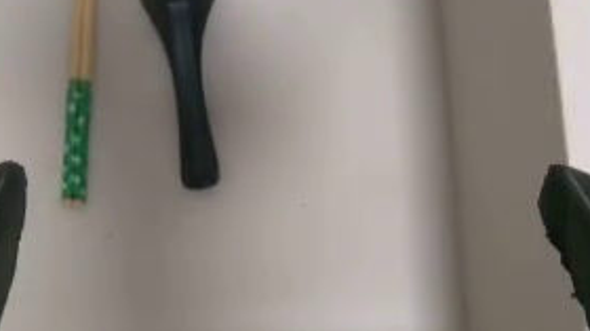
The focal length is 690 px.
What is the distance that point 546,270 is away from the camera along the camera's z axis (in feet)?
0.955

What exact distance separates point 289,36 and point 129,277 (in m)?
0.170

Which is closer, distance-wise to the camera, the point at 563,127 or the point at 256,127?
the point at 563,127

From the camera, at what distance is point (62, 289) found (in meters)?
0.368

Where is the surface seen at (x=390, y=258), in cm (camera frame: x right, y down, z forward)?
(5.3, 5.3, 39.4)

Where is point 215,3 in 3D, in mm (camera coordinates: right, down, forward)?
(-48, -96, 413)

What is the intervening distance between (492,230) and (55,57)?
0.847ft

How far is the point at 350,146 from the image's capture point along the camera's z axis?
0.408 meters

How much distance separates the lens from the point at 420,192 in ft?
1.324

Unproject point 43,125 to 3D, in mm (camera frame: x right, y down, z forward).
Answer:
(-144, -23, 383)

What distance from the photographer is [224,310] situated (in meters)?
0.379

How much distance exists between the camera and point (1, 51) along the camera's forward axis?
0.389 m

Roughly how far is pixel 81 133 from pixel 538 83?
23.6cm

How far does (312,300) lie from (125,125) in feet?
0.477

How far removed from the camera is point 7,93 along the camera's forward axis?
385 millimetres

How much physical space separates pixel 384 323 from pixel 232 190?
11.3 cm

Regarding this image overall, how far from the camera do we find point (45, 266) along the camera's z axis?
1.208 ft

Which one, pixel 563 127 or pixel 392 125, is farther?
pixel 392 125

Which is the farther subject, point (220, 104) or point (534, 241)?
point (220, 104)

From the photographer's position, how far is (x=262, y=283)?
385 millimetres

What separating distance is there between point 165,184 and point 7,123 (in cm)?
9.6
